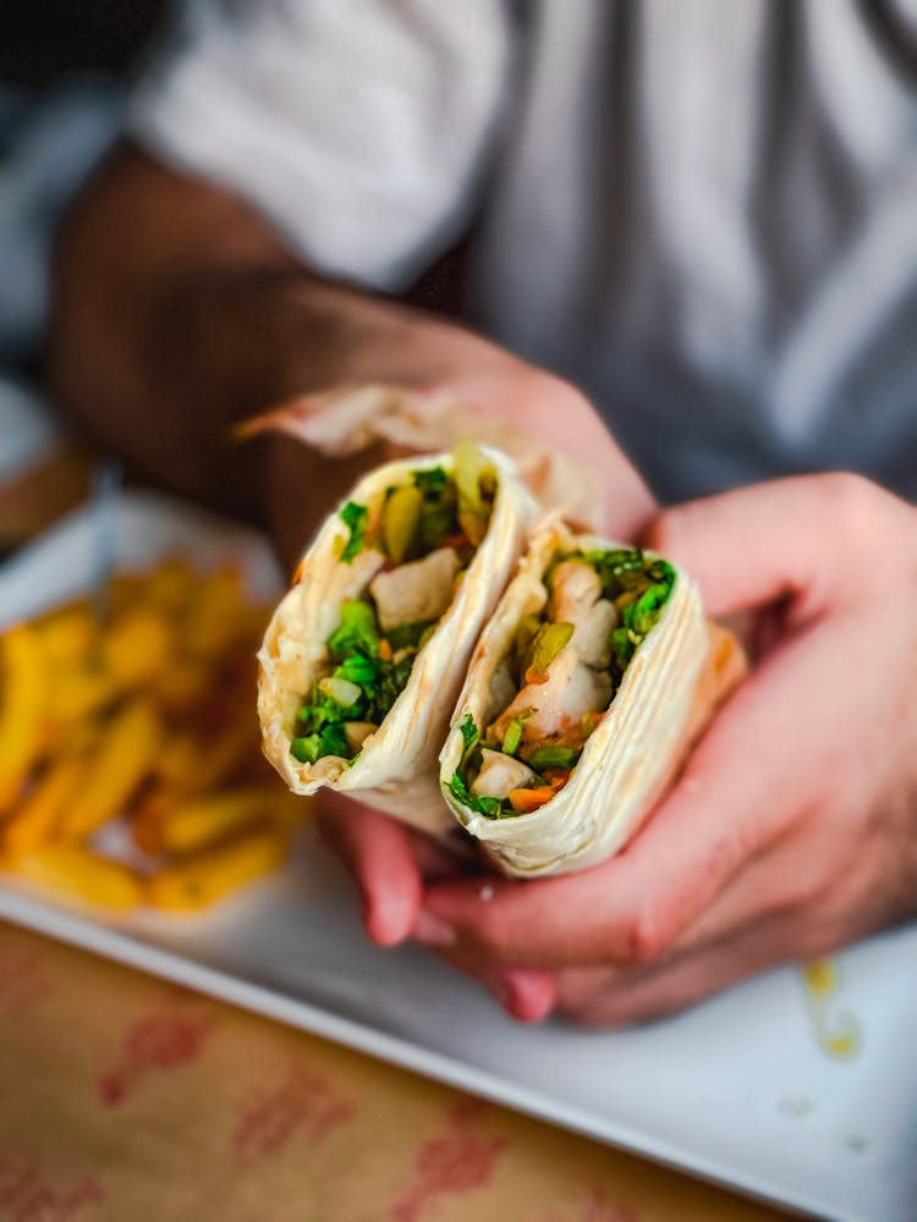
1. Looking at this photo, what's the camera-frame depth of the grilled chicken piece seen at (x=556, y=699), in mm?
341
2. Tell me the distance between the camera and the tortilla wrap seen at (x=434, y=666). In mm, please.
343
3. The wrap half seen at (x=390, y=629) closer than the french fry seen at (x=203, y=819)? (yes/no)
Yes
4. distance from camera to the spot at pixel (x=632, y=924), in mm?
401
